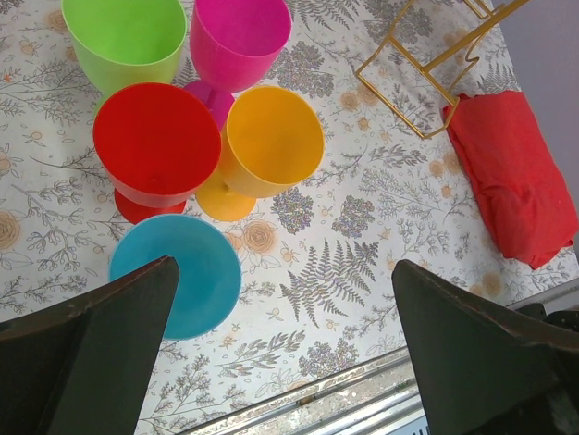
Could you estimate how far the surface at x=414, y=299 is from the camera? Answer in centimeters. 12.7 centimeters
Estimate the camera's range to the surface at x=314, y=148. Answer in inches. 12.0 inches
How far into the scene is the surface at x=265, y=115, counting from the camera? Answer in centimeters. 31.8 centimeters
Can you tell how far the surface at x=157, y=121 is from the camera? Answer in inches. 11.3 inches
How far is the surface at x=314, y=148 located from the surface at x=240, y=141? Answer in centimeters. 8.5 centimeters
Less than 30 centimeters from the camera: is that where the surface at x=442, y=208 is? No
